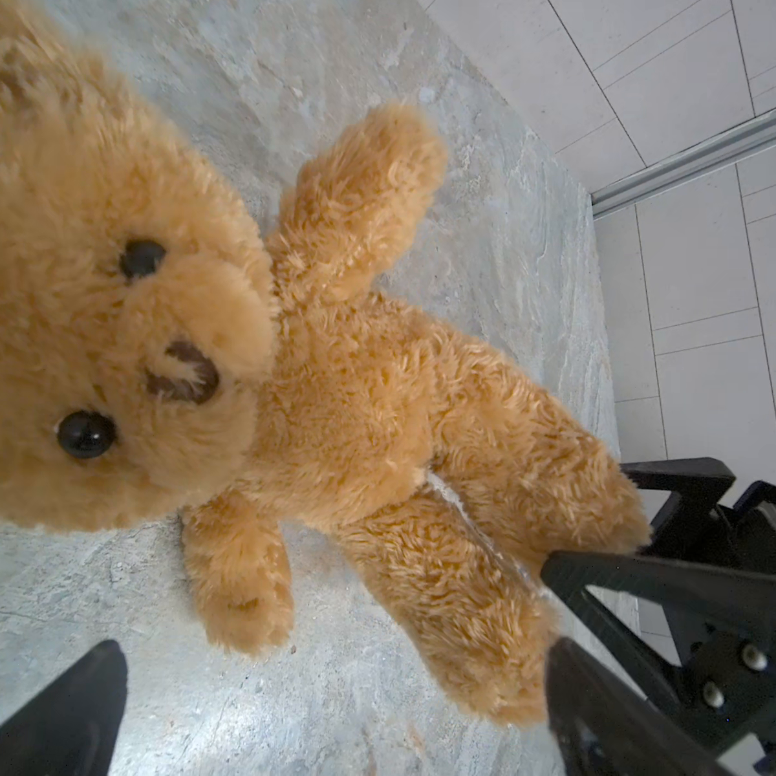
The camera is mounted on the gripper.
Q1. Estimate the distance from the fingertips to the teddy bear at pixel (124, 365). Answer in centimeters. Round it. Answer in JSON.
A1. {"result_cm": 8}

